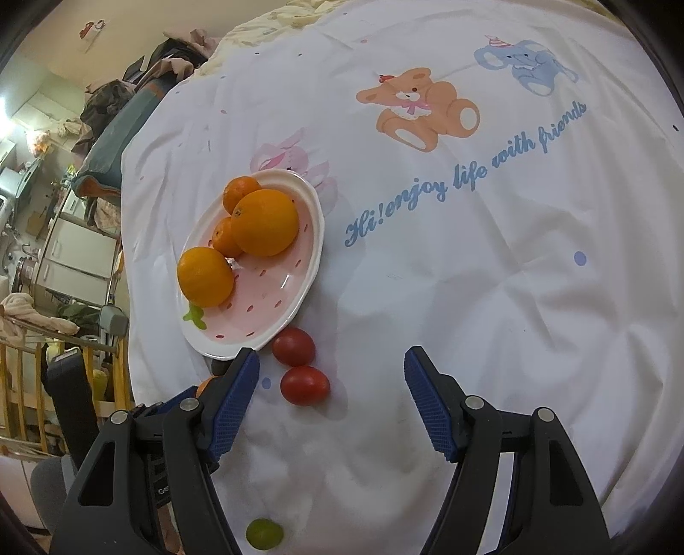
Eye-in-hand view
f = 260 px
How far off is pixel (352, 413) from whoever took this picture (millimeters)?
around 165 mm

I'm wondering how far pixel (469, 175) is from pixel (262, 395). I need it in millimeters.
around 246 mm

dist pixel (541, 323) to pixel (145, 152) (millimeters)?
around 666 mm

